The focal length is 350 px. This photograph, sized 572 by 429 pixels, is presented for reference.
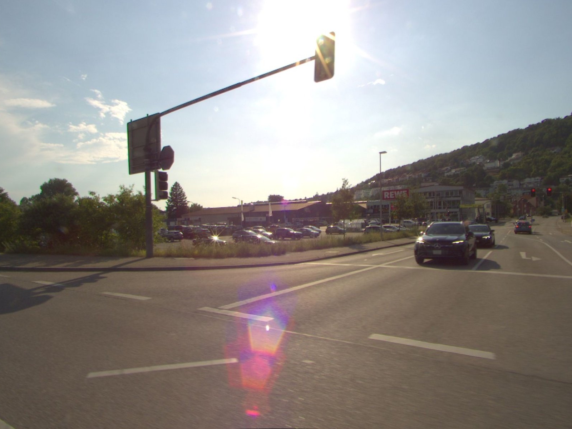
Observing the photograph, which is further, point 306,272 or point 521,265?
point 521,265

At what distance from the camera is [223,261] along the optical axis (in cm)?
1372

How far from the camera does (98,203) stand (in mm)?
16493

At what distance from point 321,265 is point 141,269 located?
664cm

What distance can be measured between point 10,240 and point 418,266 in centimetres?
2008

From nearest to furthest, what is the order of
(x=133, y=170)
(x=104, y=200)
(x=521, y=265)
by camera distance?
1. (x=521, y=265)
2. (x=133, y=170)
3. (x=104, y=200)

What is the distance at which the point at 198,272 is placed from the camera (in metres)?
11.3

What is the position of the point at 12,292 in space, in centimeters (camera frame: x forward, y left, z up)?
(742, 593, -163)

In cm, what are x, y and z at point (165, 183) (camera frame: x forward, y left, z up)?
(1391, 482, 120)

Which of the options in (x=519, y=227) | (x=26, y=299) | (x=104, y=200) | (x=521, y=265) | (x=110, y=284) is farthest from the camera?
(x=519, y=227)

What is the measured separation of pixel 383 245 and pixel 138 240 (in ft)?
57.1

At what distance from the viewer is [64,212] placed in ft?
52.6

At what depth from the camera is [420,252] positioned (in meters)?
13.7

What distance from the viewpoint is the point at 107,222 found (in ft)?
52.7

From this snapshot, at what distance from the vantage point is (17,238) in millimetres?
18366

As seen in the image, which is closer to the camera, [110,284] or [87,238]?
[110,284]

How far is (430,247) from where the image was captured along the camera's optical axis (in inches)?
531

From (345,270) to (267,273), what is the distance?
2.80m

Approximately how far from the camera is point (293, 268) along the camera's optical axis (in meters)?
12.8

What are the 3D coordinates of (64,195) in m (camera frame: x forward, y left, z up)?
(16.14, 10.35, 0.86)

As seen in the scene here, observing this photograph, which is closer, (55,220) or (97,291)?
(97,291)

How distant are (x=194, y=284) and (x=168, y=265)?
3637 millimetres

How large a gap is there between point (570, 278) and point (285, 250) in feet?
39.0
